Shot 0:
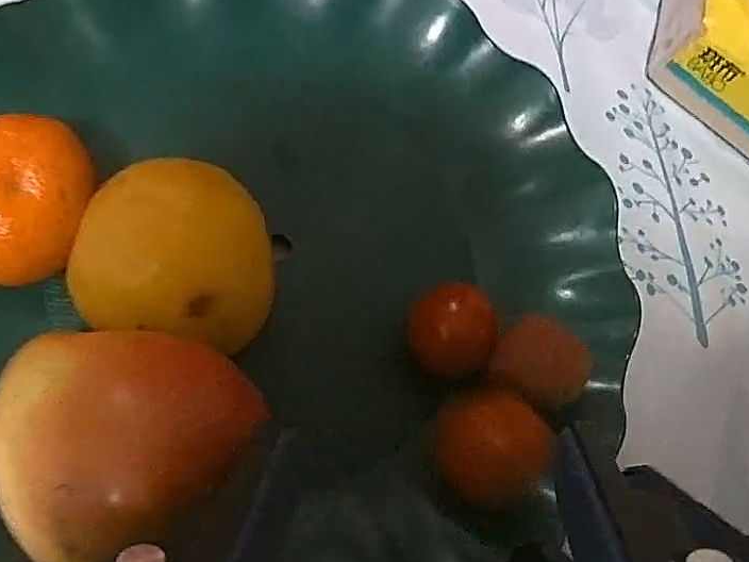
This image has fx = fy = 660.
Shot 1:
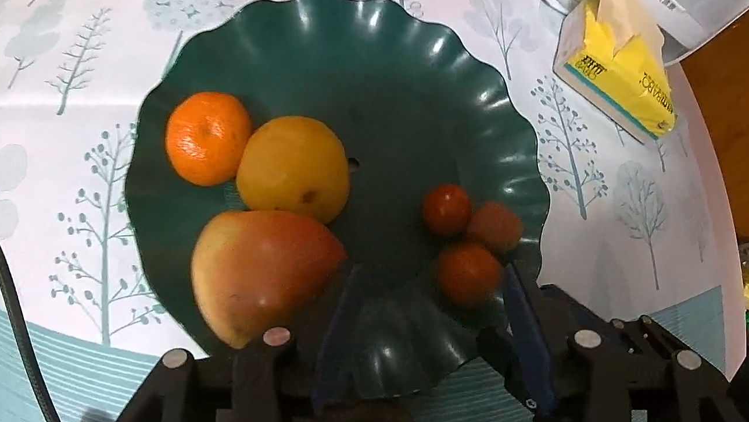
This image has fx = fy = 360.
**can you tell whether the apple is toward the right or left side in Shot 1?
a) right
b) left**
b

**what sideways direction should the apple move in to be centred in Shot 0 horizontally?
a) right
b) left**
a

